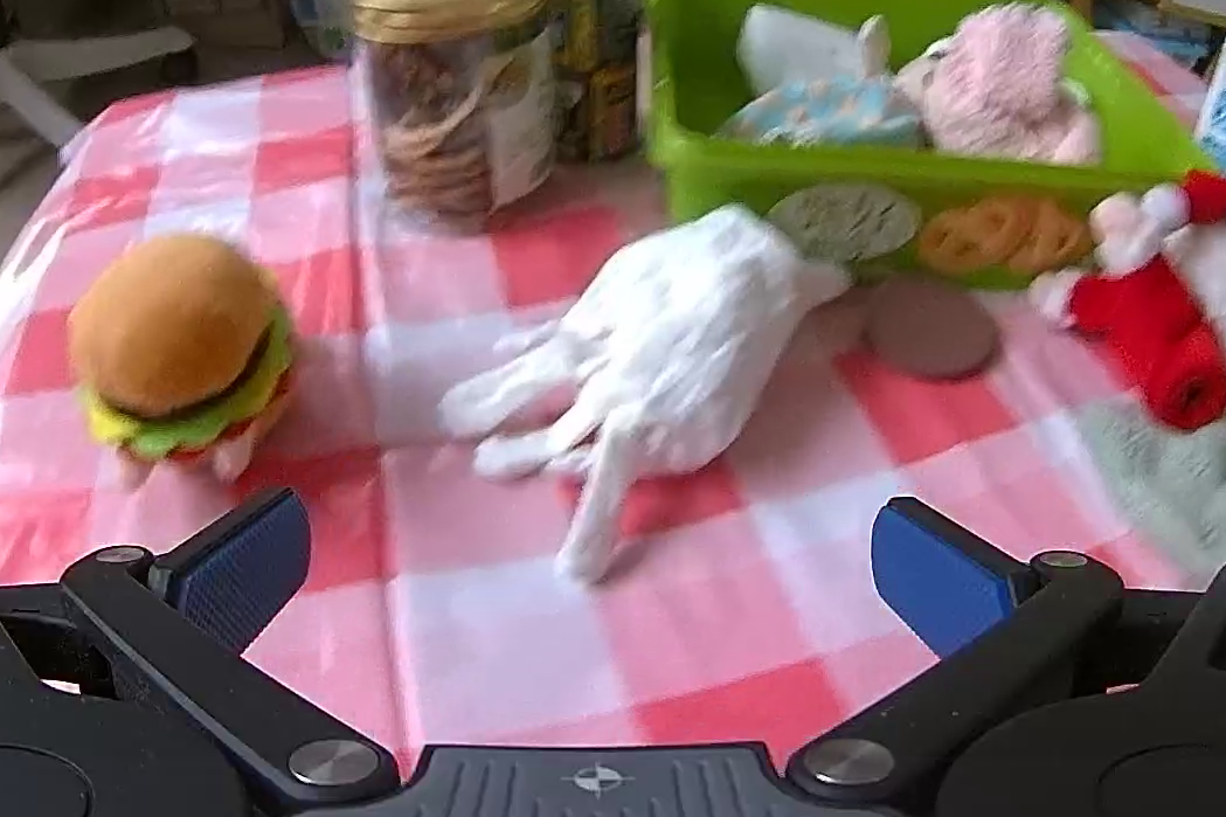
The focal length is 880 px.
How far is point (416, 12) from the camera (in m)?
0.315
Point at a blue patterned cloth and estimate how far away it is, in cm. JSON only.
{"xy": [829, 112], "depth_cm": 34.7}
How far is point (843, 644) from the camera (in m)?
0.229
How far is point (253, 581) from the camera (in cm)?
11.1
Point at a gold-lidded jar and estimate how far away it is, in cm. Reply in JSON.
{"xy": [452, 22], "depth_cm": 31.7}
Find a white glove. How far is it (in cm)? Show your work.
Position in the image: (672, 344)
Opposite edges: (536, 472), (774, 229)
Size in pixels = sqrt((774 - 536)^2 + (472 - 229)^2) = 340 px
Actual size: about 11.5 cm
Depth = focal length * actual size / size in pixels = 880 * 11.5 / 340 = 29.8 cm
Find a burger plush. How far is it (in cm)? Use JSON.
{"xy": [179, 339], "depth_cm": 23.7}
